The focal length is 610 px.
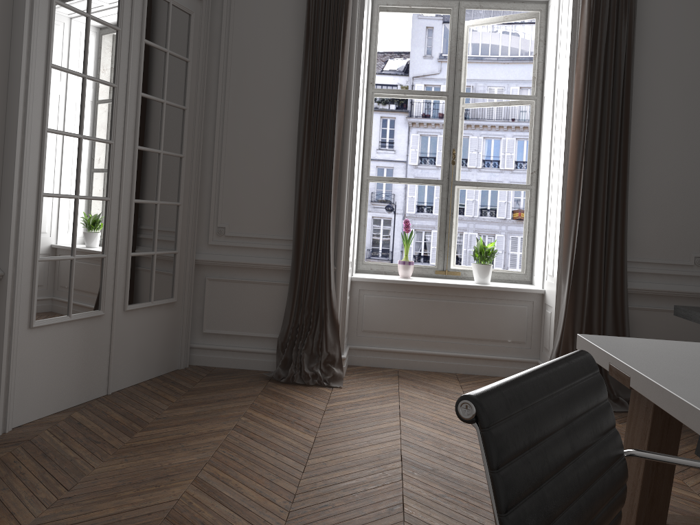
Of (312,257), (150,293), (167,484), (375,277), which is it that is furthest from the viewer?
(375,277)

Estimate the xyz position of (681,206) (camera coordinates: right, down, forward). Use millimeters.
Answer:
(2325, -393, 4236)

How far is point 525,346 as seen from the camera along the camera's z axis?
473 centimetres

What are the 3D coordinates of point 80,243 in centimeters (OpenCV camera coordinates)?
(-150, -11, 338)

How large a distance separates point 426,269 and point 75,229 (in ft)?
9.03

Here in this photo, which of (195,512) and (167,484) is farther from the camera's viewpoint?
(167,484)

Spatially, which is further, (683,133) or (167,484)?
(683,133)

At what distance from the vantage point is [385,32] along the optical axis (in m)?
7.71

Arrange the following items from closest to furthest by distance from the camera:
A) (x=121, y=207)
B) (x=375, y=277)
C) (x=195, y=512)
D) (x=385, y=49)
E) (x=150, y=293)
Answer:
(x=195, y=512), (x=121, y=207), (x=150, y=293), (x=375, y=277), (x=385, y=49)

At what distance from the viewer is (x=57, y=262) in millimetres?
3247

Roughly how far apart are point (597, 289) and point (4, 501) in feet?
11.6

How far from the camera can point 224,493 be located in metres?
2.55

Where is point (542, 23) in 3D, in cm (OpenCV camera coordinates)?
(158, -195, 484)

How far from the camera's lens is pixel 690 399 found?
1.54m

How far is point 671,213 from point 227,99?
328cm

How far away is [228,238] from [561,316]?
7.96 feet

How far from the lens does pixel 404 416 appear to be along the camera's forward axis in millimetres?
3654

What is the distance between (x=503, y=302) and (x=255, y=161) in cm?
217

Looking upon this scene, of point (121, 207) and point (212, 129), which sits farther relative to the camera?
point (212, 129)

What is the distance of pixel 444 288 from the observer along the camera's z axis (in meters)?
4.74

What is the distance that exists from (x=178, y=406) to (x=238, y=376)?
2.46 ft

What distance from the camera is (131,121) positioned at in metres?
3.66

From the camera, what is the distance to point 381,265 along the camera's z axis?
507 cm
